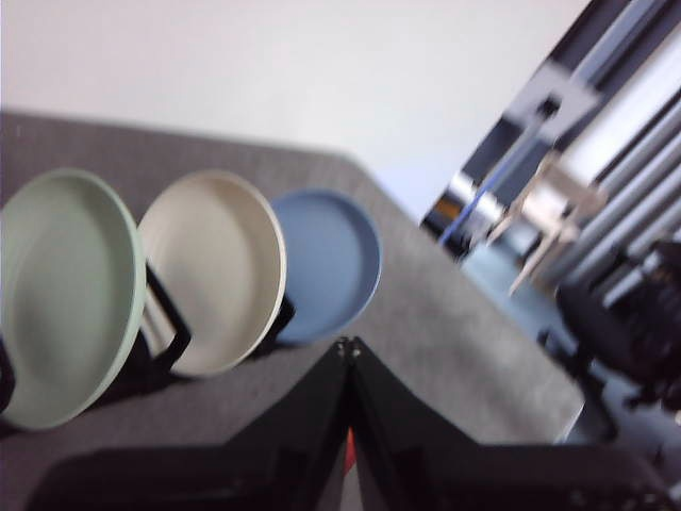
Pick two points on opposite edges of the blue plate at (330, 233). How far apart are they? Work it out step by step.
Real size ≈ 18.0 cm
Opposite edges: (326, 189), (331, 334)
Size in pixels = √((331 − 326)² + (334 − 189)²) = 145 px
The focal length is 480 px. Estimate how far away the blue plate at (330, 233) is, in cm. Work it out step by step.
Distance from the camera = focal length × real size / size in pixels = 480 × 18.0 / 145 = 59.6 cm
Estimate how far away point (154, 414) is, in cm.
46.2
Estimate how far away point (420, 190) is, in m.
1.534
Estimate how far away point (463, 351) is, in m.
0.812
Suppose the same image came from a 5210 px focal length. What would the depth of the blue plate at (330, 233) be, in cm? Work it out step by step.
Distance from the camera = focal length × real size / size in pixels = 5210 × 18.0 / 145 = 646.8 cm
